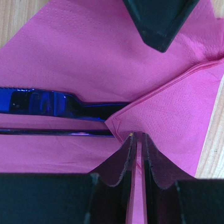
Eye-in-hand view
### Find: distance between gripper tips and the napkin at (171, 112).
32 mm.

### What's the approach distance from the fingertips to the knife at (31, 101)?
17 mm.

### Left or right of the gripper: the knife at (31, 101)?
Left.

